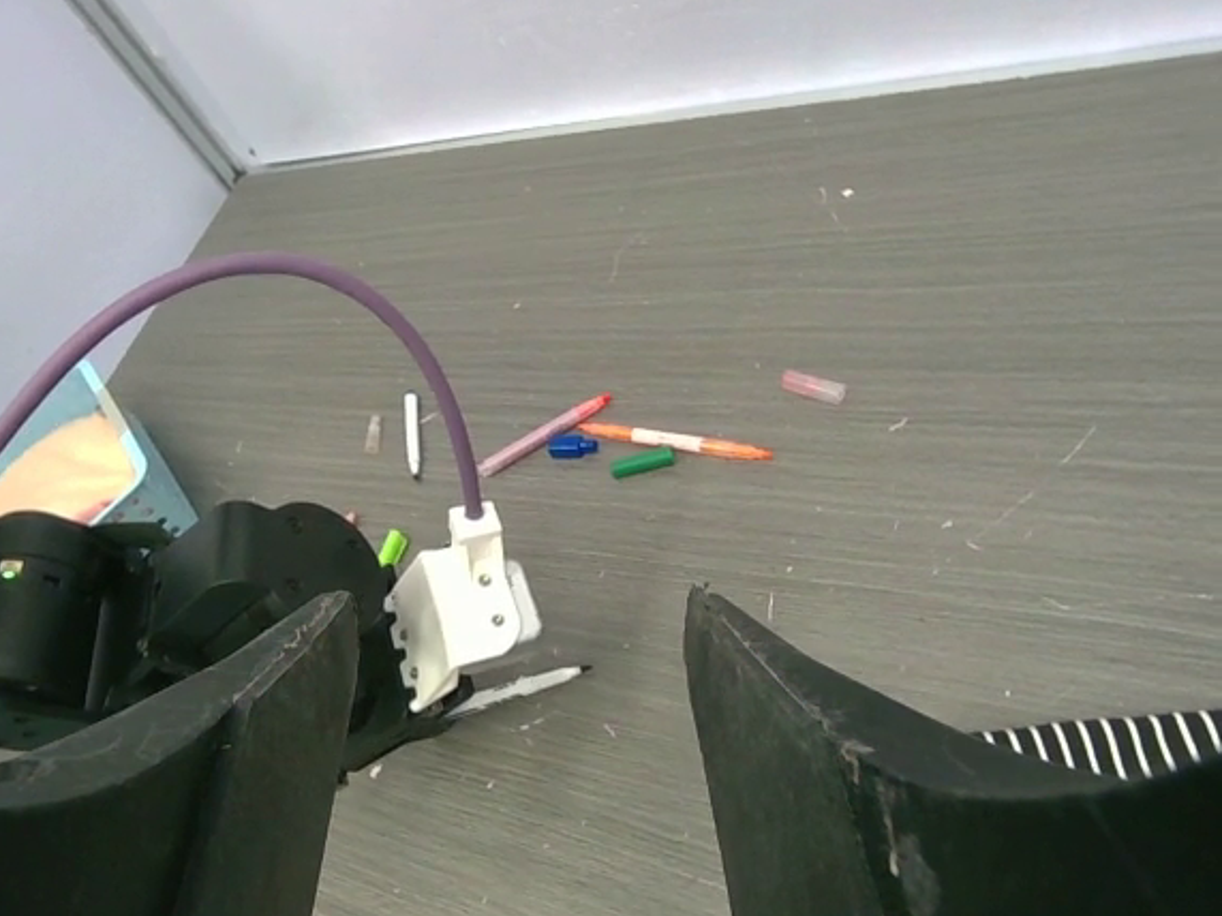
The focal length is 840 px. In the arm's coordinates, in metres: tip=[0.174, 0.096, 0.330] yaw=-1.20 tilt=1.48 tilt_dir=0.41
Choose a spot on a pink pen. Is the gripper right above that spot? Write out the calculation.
Pink pen: at (572, 418)
Where the gripper would land: (777, 897)
Offset right in the image ≈ -0.089 m
Offset up in the image ≈ 0.311 m
Image right, in the arm's axes = (cos(yaw), sin(yaw)) = (cos(-1.20), sin(-1.20)) = (0.362, -0.932)
Image up, in the arm's axes = (-sin(yaw), cos(yaw)) = (0.932, 0.362)
Move = offset right × image right + offset up × image up = -0.089 × (0.362, -0.932) + 0.311 × (0.932, 0.362) = (0.258, 0.196) m
New position = tip + move = (0.174, 0.096) + (0.258, 0.196) = (0.432, 0.292) m
Length of the move = √(0.258² + 0.196²) = 0.324 m
Lined up (within 0.02 m)? 0.324 ≥ 0.02, so no
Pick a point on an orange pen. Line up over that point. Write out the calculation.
Orange pen: at (705, 446)
Where the gripper would land: (777, 897)
Offset right in the image ≈ -0.002 m
Offset up in the image ≈ 0.263 m
Image right, in the arm's axes = (cos(yaw), sin(yaw)) = (cos(-1.20), sin(-1.20)) = (0.362, -0.932)
Image up, in the arm's axes = (-sin(yaw), cos(yaw)) = (0.932, 0.362)
Move = offset right × image right + offset up × image up = -0.002 × (0.362, -0.932) + 0.263 × (0.932, 0.362) = (0.244, 0.097) m
New position = tip + move = (0.174, 0.096) + (0.244, 0.097) = (0.418, 0.193) m
Length of the move = √(0.244² + 0.097²) = 0.263 m
Lined up already (within 0.02 m)? 0.263 ≥ 0.02, so no
